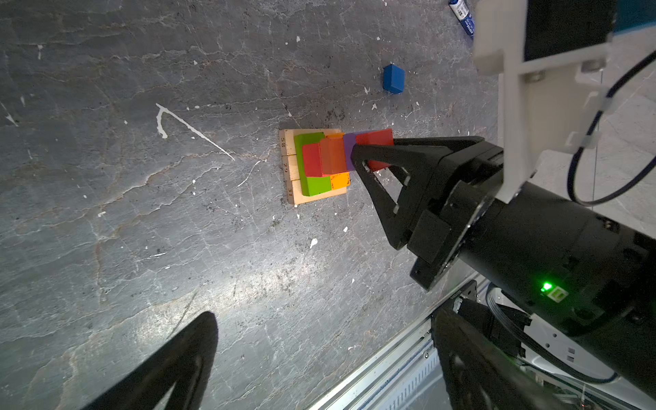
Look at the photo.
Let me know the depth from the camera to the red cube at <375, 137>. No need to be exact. 19 centimeters.
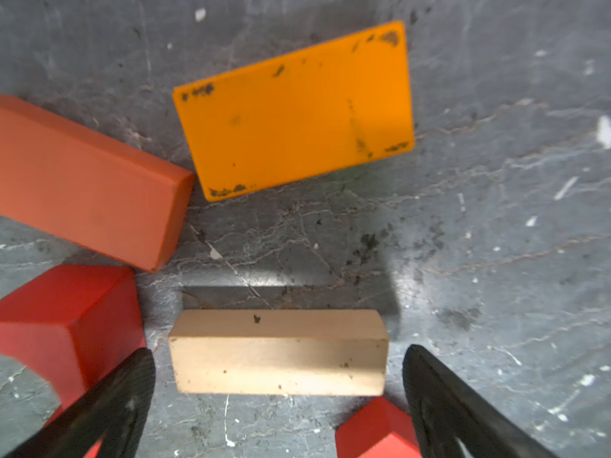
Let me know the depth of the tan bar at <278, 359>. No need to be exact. 9 centimeters.
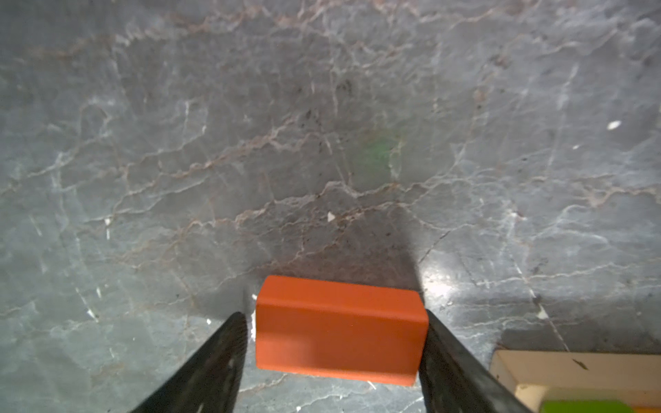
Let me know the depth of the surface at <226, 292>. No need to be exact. 10 centimeters.
